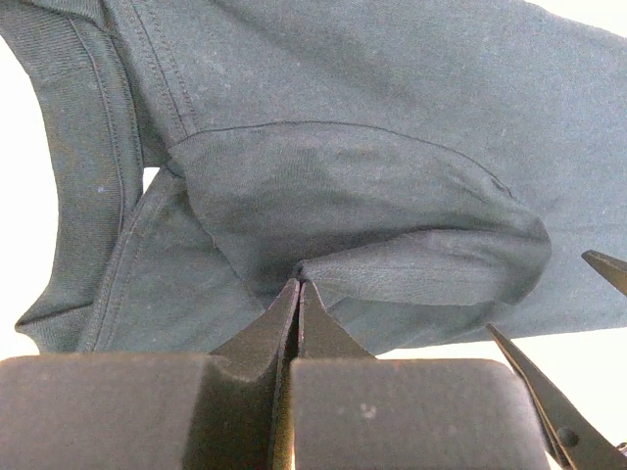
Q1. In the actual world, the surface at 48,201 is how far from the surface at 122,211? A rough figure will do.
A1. 3 cm.

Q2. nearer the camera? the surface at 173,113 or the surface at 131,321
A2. The surface at 173,113.

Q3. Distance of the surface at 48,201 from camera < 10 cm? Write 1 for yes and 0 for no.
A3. 0

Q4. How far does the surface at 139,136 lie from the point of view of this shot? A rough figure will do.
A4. 15 cm.

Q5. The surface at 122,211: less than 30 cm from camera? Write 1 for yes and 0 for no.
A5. 1

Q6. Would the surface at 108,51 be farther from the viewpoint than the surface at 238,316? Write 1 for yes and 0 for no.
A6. 0

